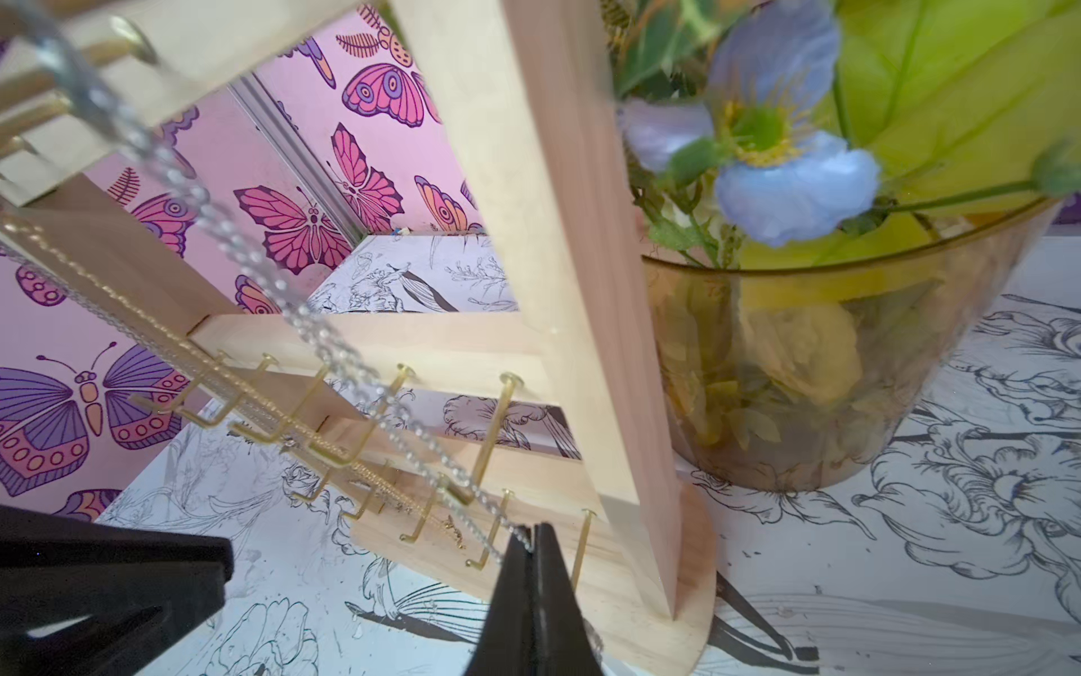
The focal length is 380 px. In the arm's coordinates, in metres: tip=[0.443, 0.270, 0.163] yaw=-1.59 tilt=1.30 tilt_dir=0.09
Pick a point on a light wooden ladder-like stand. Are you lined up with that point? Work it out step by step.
Light wooden ladder-like stand: pixel (512, 59)
Going straight down, the gripper lands at: (633, 652)
Error right in the image ≈ 0.031 m, after correcting for the viewing angle (in raw pixels, the point is left of the landing spot)
Error up in the image ≈ 0.011 m
Image right, in the arm's axes = (cos(yaw), sin(yaw)) = (cos(-1.59), sin(-1.59)) = (-0.019, -1.000)
Image up, in the arm's axes = (-sin(yaw), cos(yaw)) = (1.000, -0.019)
Move = error right · image right + error up · image up = 0.031 · (-0.019, -1.000) + 0.011 · (1.000, -0.019) = (0.010, -0.031) m
Target = tip + move = (0.443, 0.270) + (0.010, -0.031) = (0.453, 0.239) m
Length of the move = √(0.010² + (-0.031)²) = 0.033 m
Lined up (within 0.02 m)? 0.033 ≥ 0.02, so no
